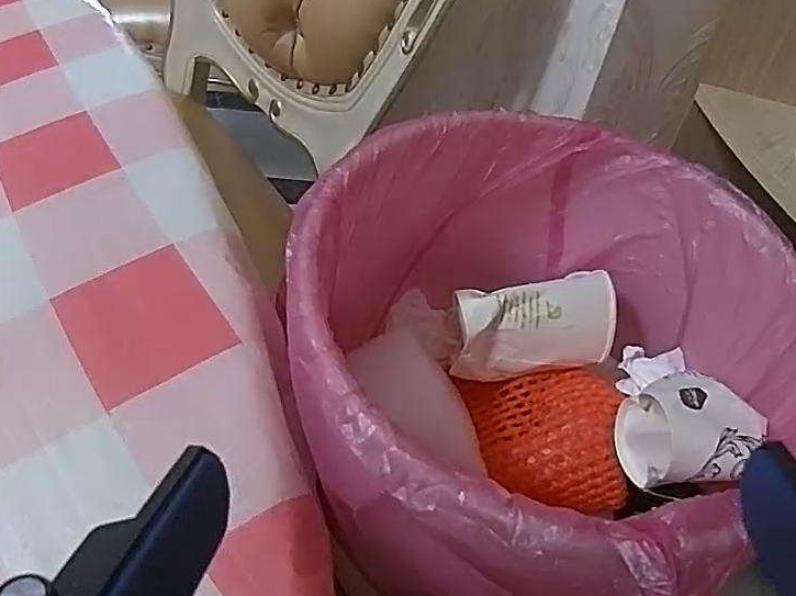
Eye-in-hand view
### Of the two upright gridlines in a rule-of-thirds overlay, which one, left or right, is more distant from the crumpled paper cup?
left

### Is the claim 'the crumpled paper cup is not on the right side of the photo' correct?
no

